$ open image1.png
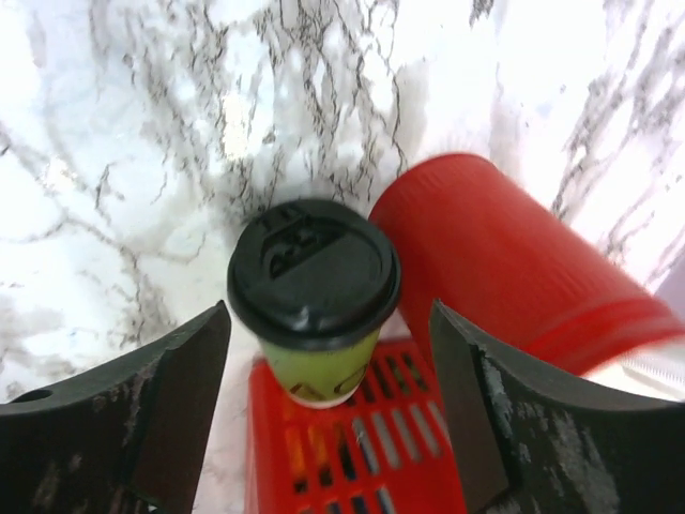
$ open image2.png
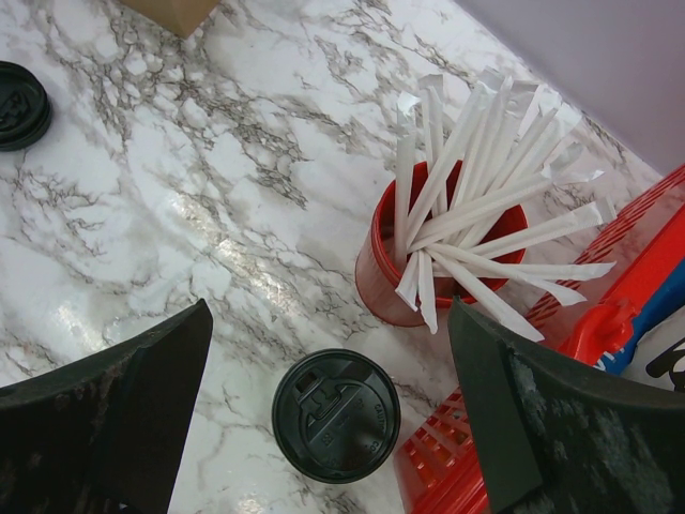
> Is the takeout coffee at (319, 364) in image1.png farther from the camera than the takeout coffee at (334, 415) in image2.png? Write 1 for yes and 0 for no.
0
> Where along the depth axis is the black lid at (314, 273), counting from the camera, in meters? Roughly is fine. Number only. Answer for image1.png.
0.20
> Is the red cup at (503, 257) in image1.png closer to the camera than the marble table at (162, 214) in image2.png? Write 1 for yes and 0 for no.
1
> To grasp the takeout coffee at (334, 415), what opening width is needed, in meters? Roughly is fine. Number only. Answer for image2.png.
0.09
